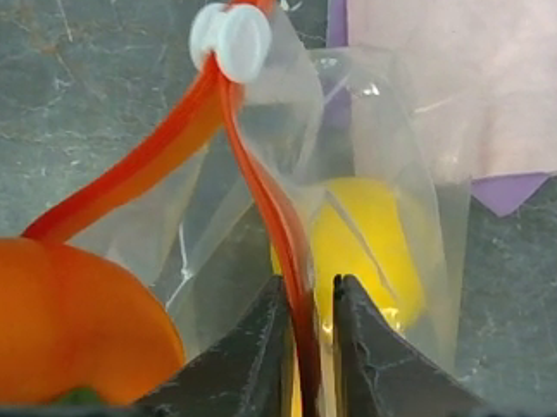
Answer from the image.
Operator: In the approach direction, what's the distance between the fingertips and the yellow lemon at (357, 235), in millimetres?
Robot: For the fingertips to be even with the yellow lemon at (357, 235), the arm must advance 109 mm.
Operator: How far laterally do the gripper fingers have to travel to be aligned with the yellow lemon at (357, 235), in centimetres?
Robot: The left/right displacement of the yellow lemon at (357, 235) relative to the tool tip is 2.0 cm to the right.
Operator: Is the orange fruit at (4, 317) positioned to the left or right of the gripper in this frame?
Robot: To bring the tool in line with the orange fruit at (4, 317), nudge it left.
